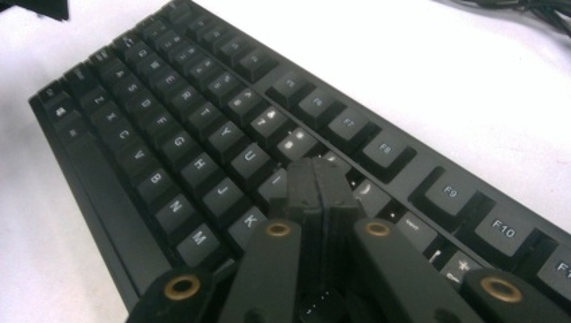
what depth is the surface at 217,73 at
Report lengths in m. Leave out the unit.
0.160
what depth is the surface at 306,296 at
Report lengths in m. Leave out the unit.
0.081
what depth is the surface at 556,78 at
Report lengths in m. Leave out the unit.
0.146
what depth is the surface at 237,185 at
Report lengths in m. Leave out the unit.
0.129
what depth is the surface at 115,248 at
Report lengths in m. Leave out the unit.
0.123
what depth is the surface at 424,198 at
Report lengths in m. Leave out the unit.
0.104
